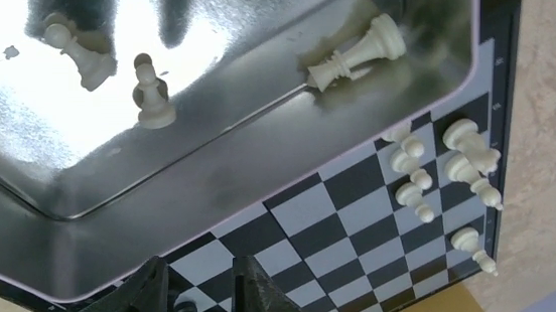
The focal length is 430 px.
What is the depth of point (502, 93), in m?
0.221
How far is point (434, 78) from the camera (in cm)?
16.7
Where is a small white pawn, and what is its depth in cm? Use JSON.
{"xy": [460, 171], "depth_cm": 24.6}
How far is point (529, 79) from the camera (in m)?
0.246
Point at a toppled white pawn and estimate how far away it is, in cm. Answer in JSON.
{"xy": [462, 139], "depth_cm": 22.4}
